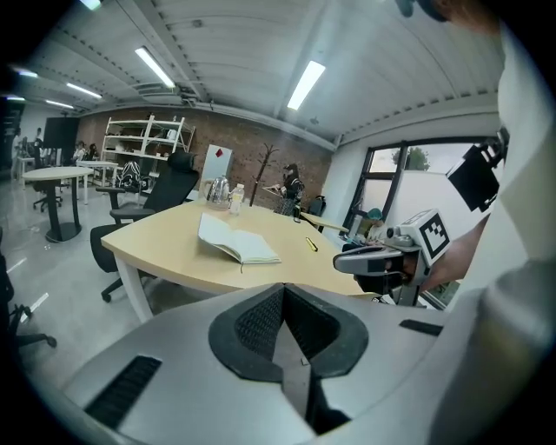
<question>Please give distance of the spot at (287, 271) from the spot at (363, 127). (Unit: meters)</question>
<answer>3.38 m.</answer>
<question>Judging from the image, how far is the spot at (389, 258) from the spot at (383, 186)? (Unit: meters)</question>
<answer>2.74 m.</answer>
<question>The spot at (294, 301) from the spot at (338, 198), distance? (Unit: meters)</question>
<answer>3.17 m.</answer>
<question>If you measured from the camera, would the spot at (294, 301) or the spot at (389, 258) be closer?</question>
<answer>The spot at (294, 301).</answer>
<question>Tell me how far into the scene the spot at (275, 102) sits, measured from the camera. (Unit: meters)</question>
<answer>2.29 m.</answer>
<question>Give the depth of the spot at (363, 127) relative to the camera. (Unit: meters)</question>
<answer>2.20 m.</answer>
